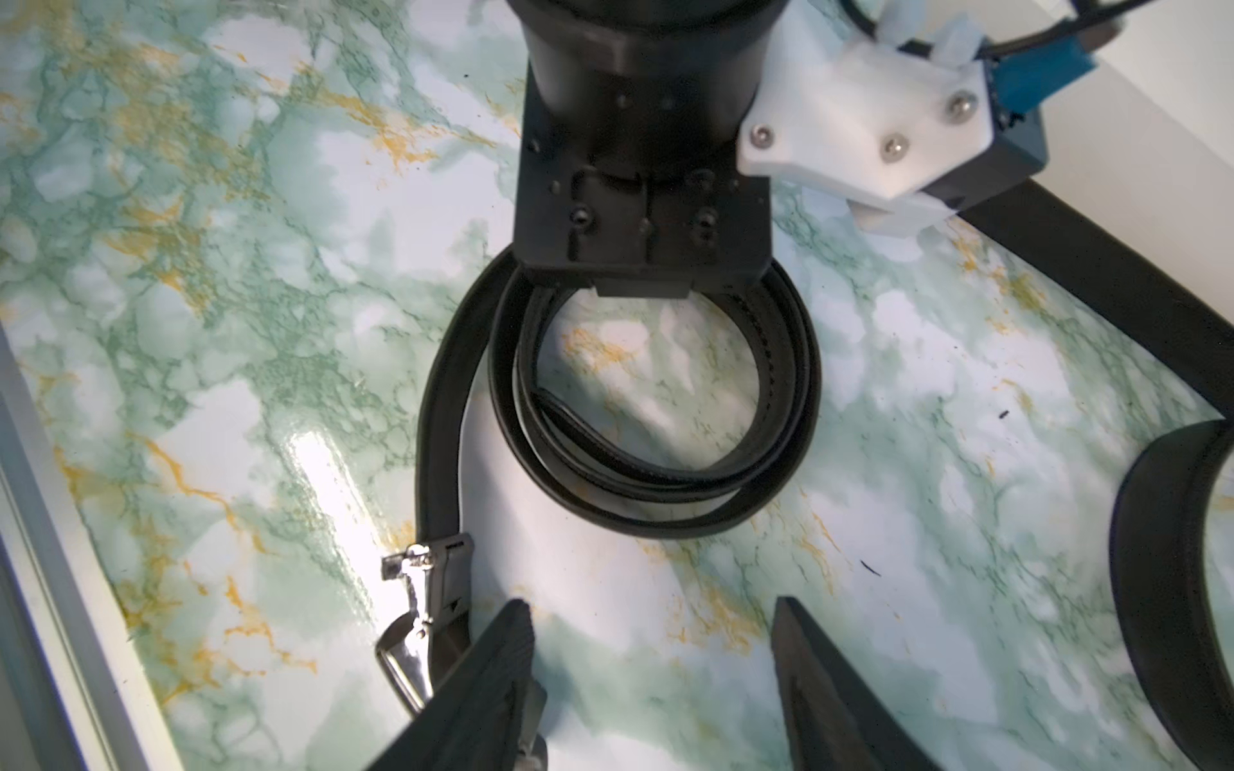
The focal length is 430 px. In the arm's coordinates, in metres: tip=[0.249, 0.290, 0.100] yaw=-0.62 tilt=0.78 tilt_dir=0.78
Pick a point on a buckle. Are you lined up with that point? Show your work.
Buckle: pixel (415, 626)
Going straight down, the gripper lands at: (607, 575)
Gap right in the picture ≈ -0.068 m
Gap up in the picture ≈ -0.013 m
Picture right, in the arm's axes = (cos(yaw), sin(yaw)) = (cos(-0.62), sin(-0.62)) = (0.814, -0.581)
Picture up, in the arm's axes = (-sin(yaw), cos(yaw)) = (0.581, 0.814)
Move = gap right * picture right + gap up * picture up = -0.068 * (0.814, -0.581) + (-0.013) * (0.581, 0.814) = (-0.063, 0.029) m
Goal = tip + move = (0.249, 0.290) + (-0.063, 0.029) = (0.186, 0.319) m
Length of the move = sqrt((-0.063)^2 + 0.029^2) = 0.069 m
Lined up (within 0.02 m)? 0.069 >= 0.02, so no
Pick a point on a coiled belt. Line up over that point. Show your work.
Coiled belt: pixel (640, 498)
Going straight down, the gripper lands at: (607, 575)
Gap right in the picture ≈ 0.010 m
Gap up in the picture ≈ 0.028 m
Picture right, in the arm's axes = (cos(yaw), sin(yaw)) = (cos(-0.62), sin(-0.62)) = (0.814, -0.581)
Picture up, in the arm's axes = (-sin(yaw), cos(yaw)) = (0.581, 0.814)
Move = gap right * picture right + gap up * picture up = 0.010 * (0.814, -0.581) + 0.028 * (0.581, 0.814) = (0.024, 0.017) m
Goal = tip + move = (0.249, 0.290) + (0.024, 0.017) = (0.273, 0.307) m
Length of the move = sqrt(0.024^2 + 0.017^2) = 0.029 m
Lined up before moving (within 0.02 m)? 0.029 >= 0.02, so no
